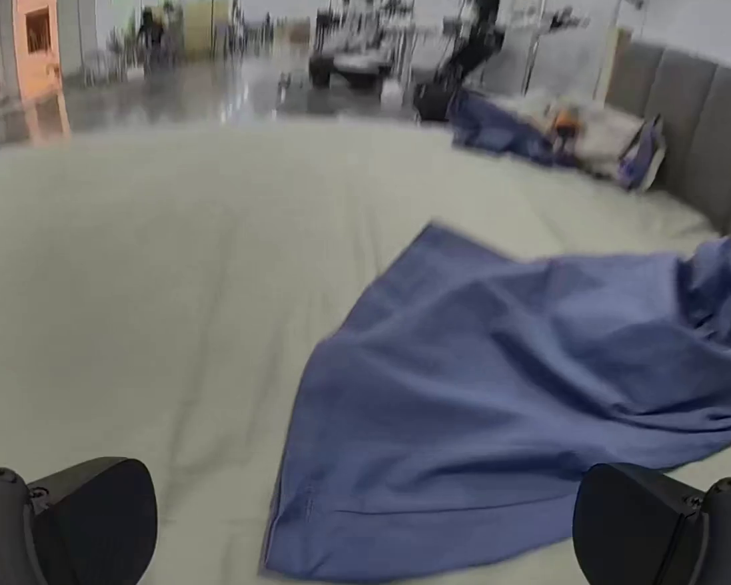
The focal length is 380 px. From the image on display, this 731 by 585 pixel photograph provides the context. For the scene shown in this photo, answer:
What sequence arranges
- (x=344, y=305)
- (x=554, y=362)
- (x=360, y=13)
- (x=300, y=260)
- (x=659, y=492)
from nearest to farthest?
(x=659, y=492)
(x=554, y=362)
(x=344, y=305)
(x=300, y=260)
(x=360, y=13)

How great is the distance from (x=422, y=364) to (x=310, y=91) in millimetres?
3937

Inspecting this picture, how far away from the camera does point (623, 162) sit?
65.1cm

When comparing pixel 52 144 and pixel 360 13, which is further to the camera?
pixel 360 13

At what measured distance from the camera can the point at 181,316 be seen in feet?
0.877

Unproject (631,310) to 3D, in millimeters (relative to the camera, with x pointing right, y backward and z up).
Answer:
(211, -253, -15)

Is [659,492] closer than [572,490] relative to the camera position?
Yes

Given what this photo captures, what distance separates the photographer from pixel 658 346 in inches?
8.62

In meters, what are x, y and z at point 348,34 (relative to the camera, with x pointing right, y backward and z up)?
(-0.176, -3.291, 2.631)

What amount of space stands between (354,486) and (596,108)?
939 millimetres

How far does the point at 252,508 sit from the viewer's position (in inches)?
6.53

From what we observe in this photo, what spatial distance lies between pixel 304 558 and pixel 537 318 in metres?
0.242

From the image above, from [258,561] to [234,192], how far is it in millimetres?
407

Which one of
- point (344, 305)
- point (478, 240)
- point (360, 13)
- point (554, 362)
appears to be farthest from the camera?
point (360, 13)

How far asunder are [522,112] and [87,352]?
90.1cm

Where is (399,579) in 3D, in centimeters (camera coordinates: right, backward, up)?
(1.5, -14.4, -13.4)

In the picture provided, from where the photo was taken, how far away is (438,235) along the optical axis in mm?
370

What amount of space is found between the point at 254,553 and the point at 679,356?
0.964 feet

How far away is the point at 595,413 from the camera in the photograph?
0.726 feet

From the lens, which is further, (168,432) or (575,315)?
(575,315)

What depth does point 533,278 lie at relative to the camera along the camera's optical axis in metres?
0.303

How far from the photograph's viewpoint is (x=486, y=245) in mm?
395

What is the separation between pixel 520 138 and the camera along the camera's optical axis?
712 mm
